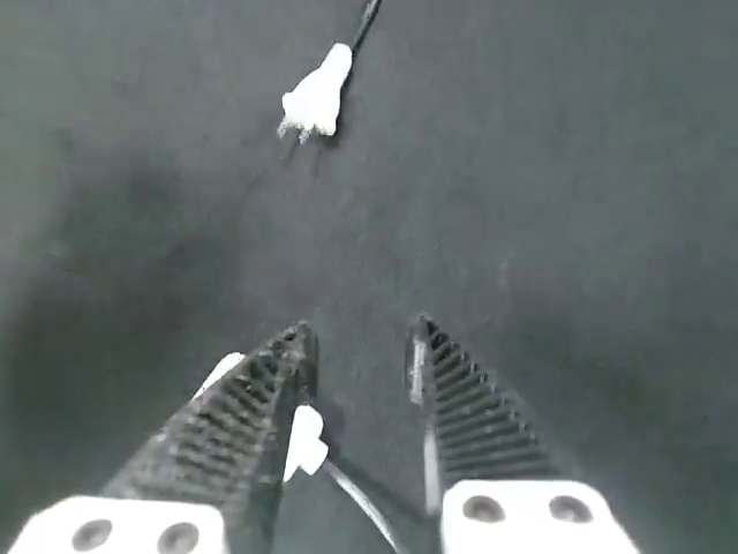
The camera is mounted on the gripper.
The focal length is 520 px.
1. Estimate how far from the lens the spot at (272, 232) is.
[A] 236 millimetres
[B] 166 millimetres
[A] 236 millimetres
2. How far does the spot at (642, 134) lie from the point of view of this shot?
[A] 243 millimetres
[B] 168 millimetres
[A] 243 millimetres
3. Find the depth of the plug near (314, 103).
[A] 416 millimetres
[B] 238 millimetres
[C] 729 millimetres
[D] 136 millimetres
[B] 238 millimetres
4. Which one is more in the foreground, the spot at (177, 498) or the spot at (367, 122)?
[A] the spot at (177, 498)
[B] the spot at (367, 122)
[A] the spot at (177, 498)
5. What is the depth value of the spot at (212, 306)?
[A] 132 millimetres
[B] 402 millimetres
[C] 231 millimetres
[C] 231 millimetres
